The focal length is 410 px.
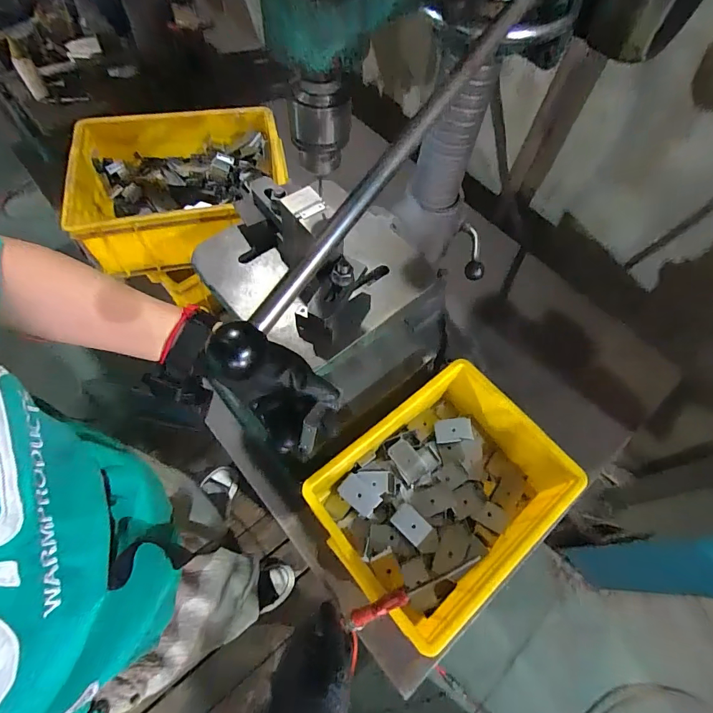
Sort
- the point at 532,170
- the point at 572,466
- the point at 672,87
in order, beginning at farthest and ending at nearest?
the point at 532,170 → the point at 672,87 → the point at 572,466

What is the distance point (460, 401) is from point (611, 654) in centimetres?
101.3

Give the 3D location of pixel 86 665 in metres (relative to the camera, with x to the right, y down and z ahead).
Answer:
(-0.230, 0.264, 0.352)

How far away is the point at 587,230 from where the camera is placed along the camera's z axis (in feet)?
3.806

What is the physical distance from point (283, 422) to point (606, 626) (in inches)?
52.16

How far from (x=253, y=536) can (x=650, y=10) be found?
1.336 m

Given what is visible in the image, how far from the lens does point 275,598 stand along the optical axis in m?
1.119

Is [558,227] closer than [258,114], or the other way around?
[258,114]

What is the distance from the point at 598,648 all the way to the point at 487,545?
2.932ft

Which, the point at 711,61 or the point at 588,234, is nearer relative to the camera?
the point at 711,61

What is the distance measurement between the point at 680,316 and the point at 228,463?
1.323 meters

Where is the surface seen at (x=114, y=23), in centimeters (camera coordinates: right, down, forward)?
(-64.1, -88.3, 109.6)

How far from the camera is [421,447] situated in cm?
68.7

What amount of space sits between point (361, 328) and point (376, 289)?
0.221ft

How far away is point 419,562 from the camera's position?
613 mm

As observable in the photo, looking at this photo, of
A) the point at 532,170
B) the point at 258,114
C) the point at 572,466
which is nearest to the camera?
the point at 572,466

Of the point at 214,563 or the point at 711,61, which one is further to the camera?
the point at 711,61

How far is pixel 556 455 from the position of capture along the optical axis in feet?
2.030

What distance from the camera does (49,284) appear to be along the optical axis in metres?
0.356

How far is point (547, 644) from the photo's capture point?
1199 millimetres

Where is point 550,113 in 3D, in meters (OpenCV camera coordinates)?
(0.457, -0.575, 0.975)

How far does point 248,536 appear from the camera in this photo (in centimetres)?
121.5

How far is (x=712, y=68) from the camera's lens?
31.73 inches
